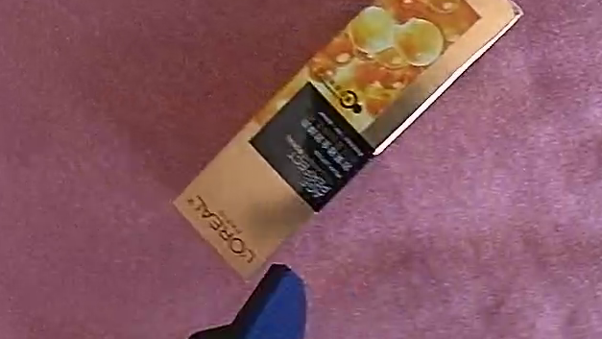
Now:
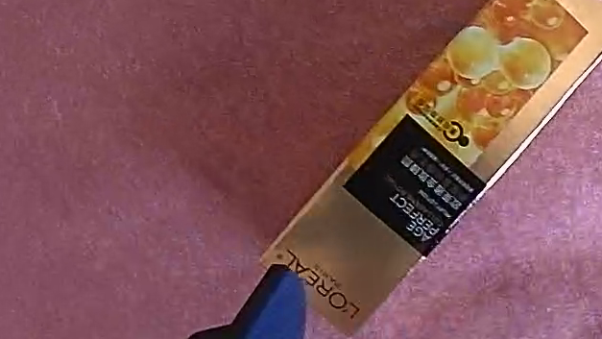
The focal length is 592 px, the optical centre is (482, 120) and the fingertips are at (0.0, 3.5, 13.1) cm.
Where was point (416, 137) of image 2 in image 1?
[315, 102]
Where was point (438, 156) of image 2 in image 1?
[333, 120]
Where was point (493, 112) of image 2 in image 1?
[385, 84]
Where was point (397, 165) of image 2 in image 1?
[297, 126]
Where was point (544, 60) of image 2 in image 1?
[437, 40]
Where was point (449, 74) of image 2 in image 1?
[349, 48]
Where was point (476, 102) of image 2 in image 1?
[371, 74]
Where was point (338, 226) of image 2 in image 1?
[242, 178]
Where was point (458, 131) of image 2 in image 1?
[353, 99]
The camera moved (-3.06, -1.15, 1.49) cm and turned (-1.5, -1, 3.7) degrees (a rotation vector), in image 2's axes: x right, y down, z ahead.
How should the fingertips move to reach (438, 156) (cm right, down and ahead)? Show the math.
Match in image 1: (333, 120)
Lens distortion: small
With the camera's turn undone = (333, 120) rotated by (1.5, 1, -3.7) degrees = (344, 114)
Parallax in x = 344 - 438 = -94 px
Pixels from centre = 344 - 482 = -138 px
Depth = (focal length × move right - pixels from centre × move ahead) / parallax = (592 × (-3.06) - (-138) × 1.49) / (-94) = (-1811.52 - (-205.62)) / (-94) = -1605.9 / (-94) = 17.1 cm
Right of the camera = (x - centre x) × depth / focal length = (438 - 482) × 17.1 / 592 = -1.3 cm
Down from the camera = (y - centre y) × depth / focal length = (156 - 120) × 17.1 / 592 = 1.0 cm
From the fingertips = (right, down, depth) - fingertips = (-1.3, 1.0, 17.1) - (0.0, 3.5, 13.1) = (-1.3, -2.5, 4.0) cm
If I closed now, would that point be between the fingertips? no
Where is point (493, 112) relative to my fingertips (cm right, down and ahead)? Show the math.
Match in image 1: (385, 84)
Lens distortion: small
With the camera's turn undone = (385, 84) rotated by (1.5, 1, -3.7) degrees = (393, 75)
Parallax in x = 393 - 493 = -100 px
Pixels from centre = 393 - 482 = -89 px
Depth = (focal length × move right - pixels from centre × move ahead) / parallax = (592 × (-3.06) - (-89) × 1.49) / (-100) = (-1811.52 - (-132.61)) / (-100) = -1678.91 / (-100) = 16.8 cm
Right of the camera = (x - centre x) × depth / focal length = (493 - 482) × 16.8 / 592 = 0.3 cm
Down from the camera = (y - centre y) × depth / focal length = (112 - 120) × 16.8 / 592 = -0.2 cm
From the fingertips = (right, down, depth) - fingertips = (0.3, -0.2, 16.8) - (0.0, 3.5, 13.1) = (0.3, -3.7, 3.7) cm
If I closed now, would that point be between the fingertips? no
